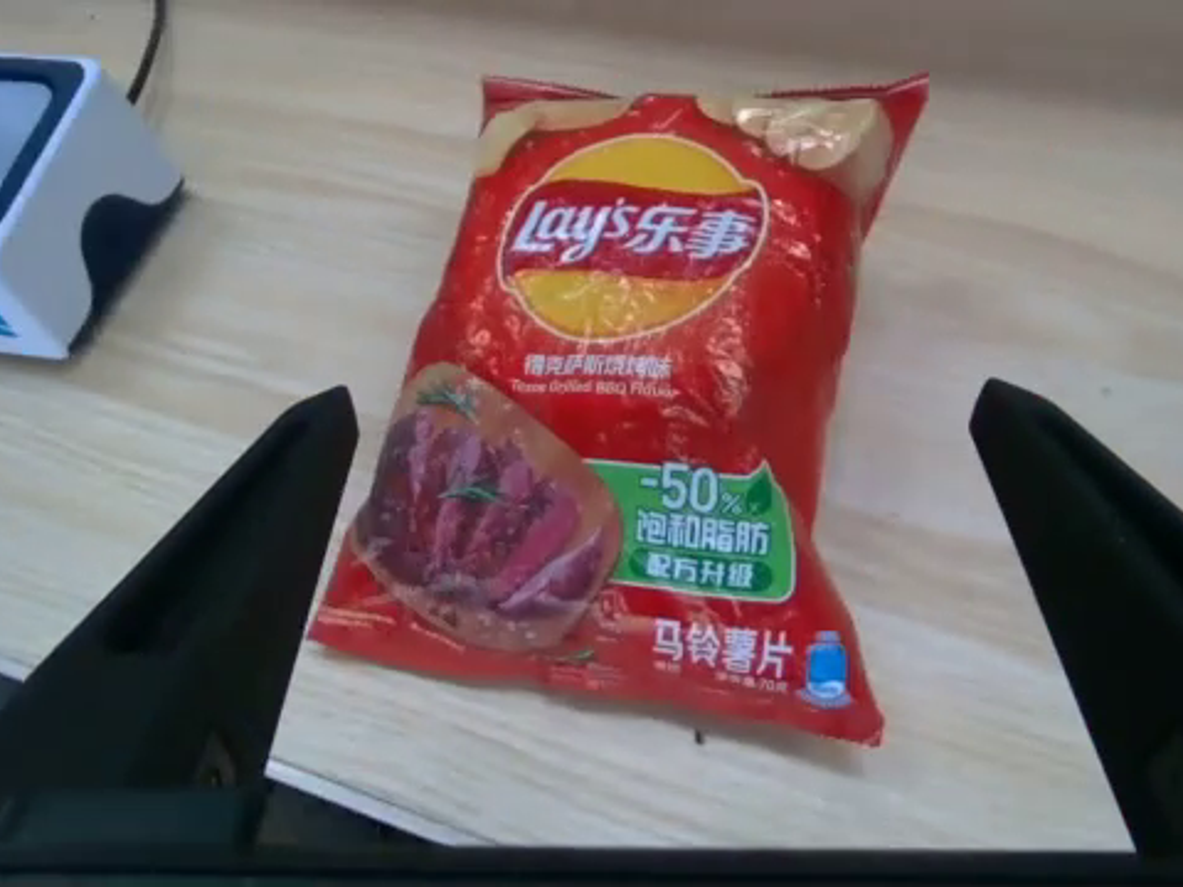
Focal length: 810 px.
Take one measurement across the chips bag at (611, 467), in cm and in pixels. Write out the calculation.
True size ≈ 20.5 cm
Endpoints: (596, 697), (636, 97)
Apparent size = √((636 - 596)² + (697 - 97)²) = 601 px
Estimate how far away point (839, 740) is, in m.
0.254
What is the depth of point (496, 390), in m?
0.253
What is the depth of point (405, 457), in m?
0.258
